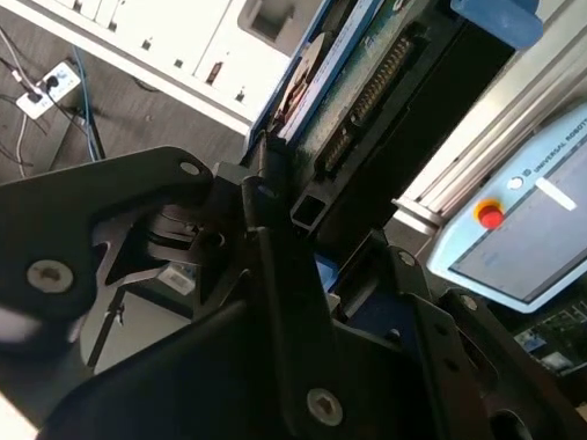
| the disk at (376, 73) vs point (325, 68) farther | point (325, 68) |
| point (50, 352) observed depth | 0.066 metres |
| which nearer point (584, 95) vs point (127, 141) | point (584, 95) |
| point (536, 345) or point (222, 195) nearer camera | point (222, 195) |
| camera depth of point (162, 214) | 0.104 metres |
